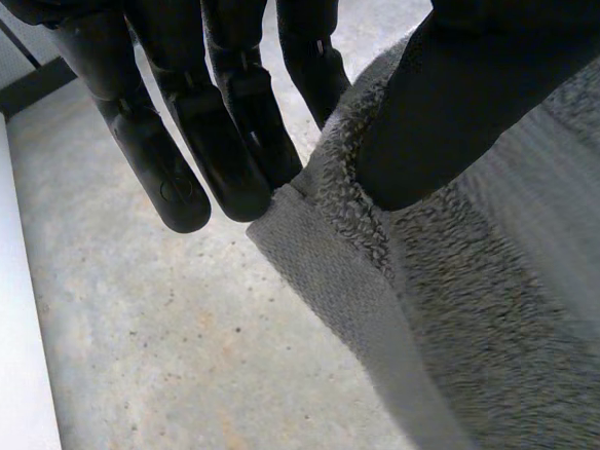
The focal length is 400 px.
What is the depth value of the surface at (x=22, y=219), in inches?
=> 34.7
Is the surface at (x=37, y=224) less than 60 inches out from the lens?
=> Yep
is the surface at (x=176, y=425) closer than 50 inches to the camera
=> Yep
Need depth of the surface at (x=16, y=152) from the camera. [inches]
=> 40.7
